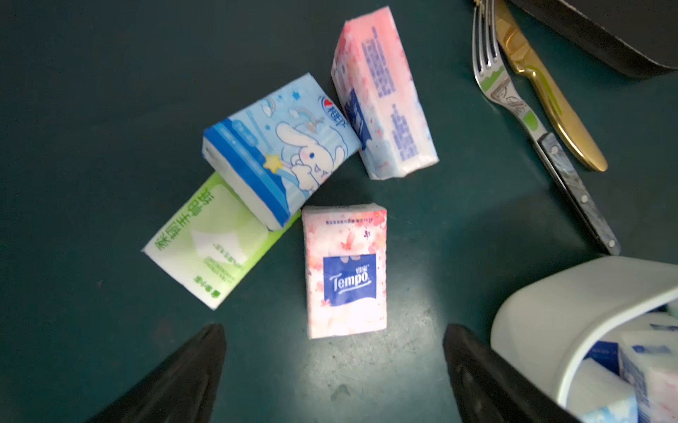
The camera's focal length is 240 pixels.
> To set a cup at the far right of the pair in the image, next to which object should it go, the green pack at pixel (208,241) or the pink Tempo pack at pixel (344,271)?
the pink Tempo pack
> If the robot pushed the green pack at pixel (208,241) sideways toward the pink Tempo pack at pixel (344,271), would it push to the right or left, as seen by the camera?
right
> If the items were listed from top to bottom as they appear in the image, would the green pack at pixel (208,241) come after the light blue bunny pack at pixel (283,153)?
yes
